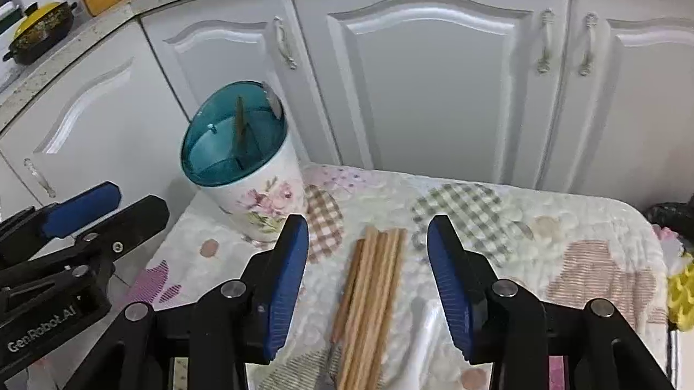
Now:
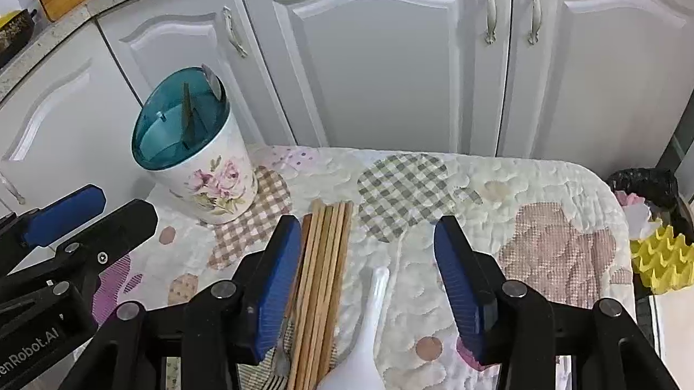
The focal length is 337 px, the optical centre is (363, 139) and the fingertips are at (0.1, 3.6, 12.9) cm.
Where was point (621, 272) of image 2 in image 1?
[657, 311]
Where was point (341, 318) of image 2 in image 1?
[390, 346]
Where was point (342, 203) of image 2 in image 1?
[396, 230]
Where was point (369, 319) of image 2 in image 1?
[418, 349]
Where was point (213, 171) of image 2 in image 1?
[268, 191]
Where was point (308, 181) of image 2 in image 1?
[361, 204]
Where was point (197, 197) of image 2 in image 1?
[247, 216]
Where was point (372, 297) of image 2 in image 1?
[422, 327]
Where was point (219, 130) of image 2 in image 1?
[276, 151]
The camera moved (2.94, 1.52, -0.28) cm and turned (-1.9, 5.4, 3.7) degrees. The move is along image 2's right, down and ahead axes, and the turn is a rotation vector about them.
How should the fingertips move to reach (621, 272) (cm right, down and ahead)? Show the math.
Same point in image 1: (657, 311)
Lens distortion: too large to triangulate
Depth by eye ≈ 22.3 cm
Right of the camera ≈ 23.7 cm
Down from the camera ≈ 12.2 cm
Offset = (right, down, depth) - fingertips = (23.7, 12.2, 22.3) - (0.1, 3.6, 12.9) = (23.6, 8.6, 9.4) cm
Between the fingers? no
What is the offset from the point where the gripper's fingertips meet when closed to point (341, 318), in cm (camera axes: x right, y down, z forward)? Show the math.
Same point in image 1: (390, 346)
Lens distortion: too large to triangulate
Depth by eye ≈ 26.0 cm
Right of the camera ≈ -1.8 cm
Down from the camera ≈ 15.4 cm
Offset = (right, down, depth) - fingertips = (-1.8, 15.4, 26.0) - (0.1, 3.6, 12.9) = (-1.9, 11.8, 13.1) cm
Between the fingers? no
